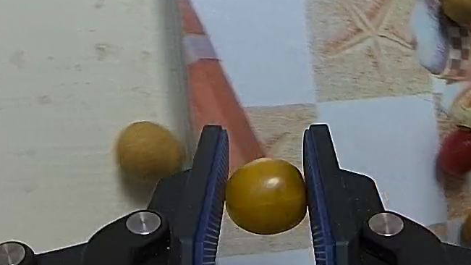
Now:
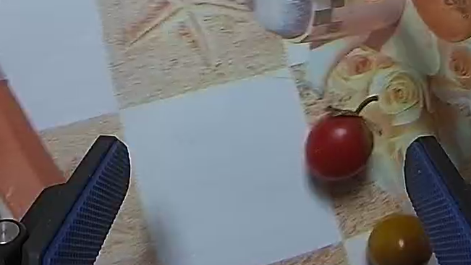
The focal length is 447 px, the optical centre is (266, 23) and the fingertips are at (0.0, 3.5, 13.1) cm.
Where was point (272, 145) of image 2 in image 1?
[416, 146]
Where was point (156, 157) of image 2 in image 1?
[339, 142]
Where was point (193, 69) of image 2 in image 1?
[373, 82]
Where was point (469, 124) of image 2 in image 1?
out of view
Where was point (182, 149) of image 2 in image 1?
[359, 139]
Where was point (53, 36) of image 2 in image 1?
[267, 33]
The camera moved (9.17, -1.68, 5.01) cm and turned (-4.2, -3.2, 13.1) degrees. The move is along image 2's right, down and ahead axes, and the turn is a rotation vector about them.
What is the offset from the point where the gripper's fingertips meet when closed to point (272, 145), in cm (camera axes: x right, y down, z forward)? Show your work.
In image 1: (416, 146)
Lens distortion: too large to triangulate
Depth by eye ≈ 15.1 cm
Right of the camera = (x - centre x) * depth / focal length = (272 - 266) * 15.1 / 447 = 0.2 cm
Down from the camera = (y - centre y) * depth / focal length = (145 - 23) * 15.1 / 447 = 4.1 cm
Offset = (right, down, depth) - fingertips = (0.2, 4.1, 15.1) - (0.0, 3.5, 13.1) = (0.2, 0.6, 2.0) cm
Between the fingers? no
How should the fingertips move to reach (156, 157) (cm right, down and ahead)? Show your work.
In image 1: (339, 142)
Lens distortion: small
Without the rotation = (339, 142) rotated by (4.2, 3.2, -13.1) degrees = (385, 87)
Disparity in x = 385 - 156 = 229 px
Pixels from centre = 385 - 266 = 119 px
Depth = (focal length * move right - pixels from centre * move ahead) / disparity = (447 * 9.17 - 119 * 5.01) / 229 = (4098.99 - 596.19) / 229 = 3502.8 / 229 = 15.3 cm
Right of the camera ≈ -4.0 cm
Down from the camera ≈ 4.8 cm
Offset = (right, down, depth) - fingertips = (-4.0, 4.8, 15.3) - (0.0, 3.5, 13.1) = (-4.0, 1.3, 2.2) cm
Between the fingers? no
